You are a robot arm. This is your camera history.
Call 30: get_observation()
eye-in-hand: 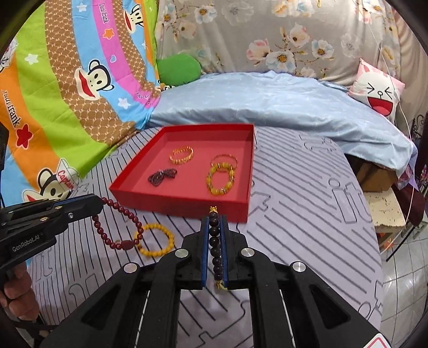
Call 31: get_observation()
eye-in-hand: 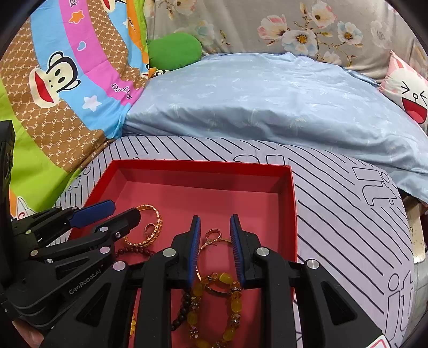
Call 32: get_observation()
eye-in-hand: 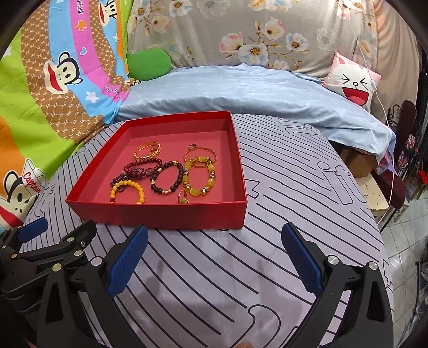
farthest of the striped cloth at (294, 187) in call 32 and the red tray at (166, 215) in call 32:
The striped cloth.
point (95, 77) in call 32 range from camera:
464 mm.
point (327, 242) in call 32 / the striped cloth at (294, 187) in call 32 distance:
96 mm.
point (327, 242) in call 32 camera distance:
157 mm.
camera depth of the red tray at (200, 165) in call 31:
193 mm.
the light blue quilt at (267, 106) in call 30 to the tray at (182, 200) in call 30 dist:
449 mm.
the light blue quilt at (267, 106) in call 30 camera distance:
498 mm.
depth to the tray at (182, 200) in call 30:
219 mm.
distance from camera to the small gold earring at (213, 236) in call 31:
174 mm.
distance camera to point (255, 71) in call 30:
1019 mm.
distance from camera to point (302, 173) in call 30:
291 mm.
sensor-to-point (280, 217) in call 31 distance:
174 mm.
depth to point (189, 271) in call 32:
151 mm.
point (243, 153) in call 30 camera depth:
362 mm.
